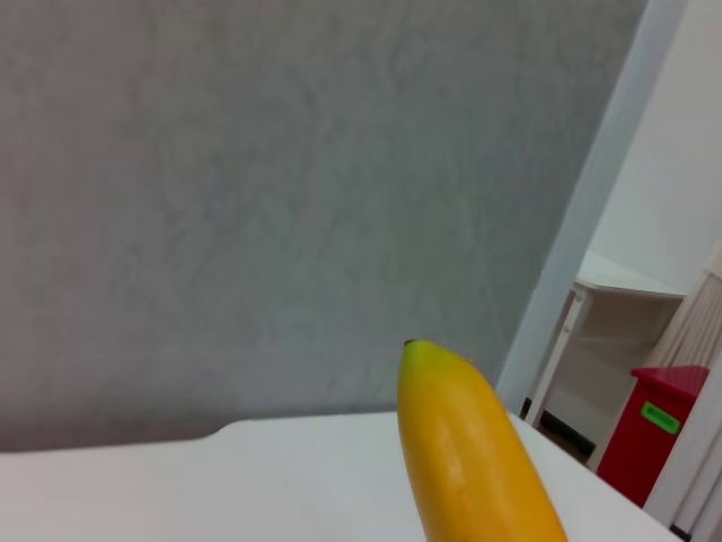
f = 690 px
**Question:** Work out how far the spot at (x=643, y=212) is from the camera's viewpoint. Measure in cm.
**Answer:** 189.2 centimeters

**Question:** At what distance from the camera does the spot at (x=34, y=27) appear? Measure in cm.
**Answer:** 40.3 centimeters

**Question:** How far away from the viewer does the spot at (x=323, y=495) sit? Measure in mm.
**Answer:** 528 millimeters

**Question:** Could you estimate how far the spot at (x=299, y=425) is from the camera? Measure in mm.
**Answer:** 608 millimeters

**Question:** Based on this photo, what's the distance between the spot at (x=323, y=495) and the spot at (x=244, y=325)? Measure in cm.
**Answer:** 14.8 centimeters

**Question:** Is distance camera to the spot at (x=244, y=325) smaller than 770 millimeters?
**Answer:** yes

